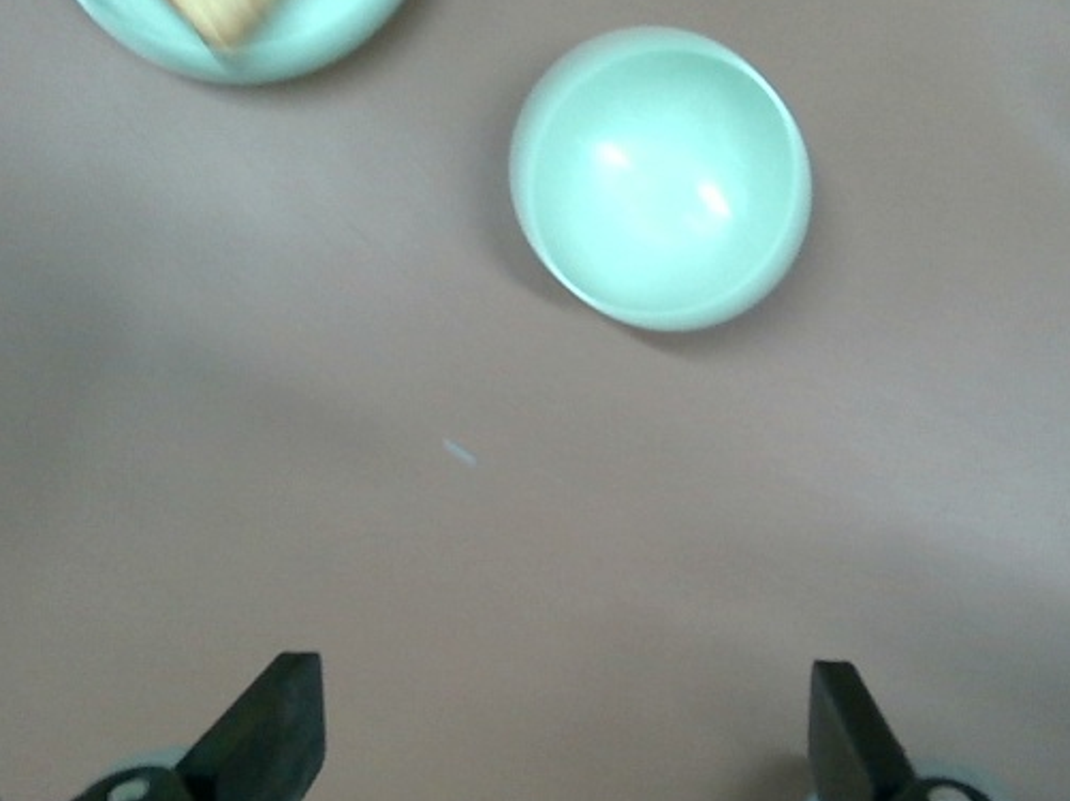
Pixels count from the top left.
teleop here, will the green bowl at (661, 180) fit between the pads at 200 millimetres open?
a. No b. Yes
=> b
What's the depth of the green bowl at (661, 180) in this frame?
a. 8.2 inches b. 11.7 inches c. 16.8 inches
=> c
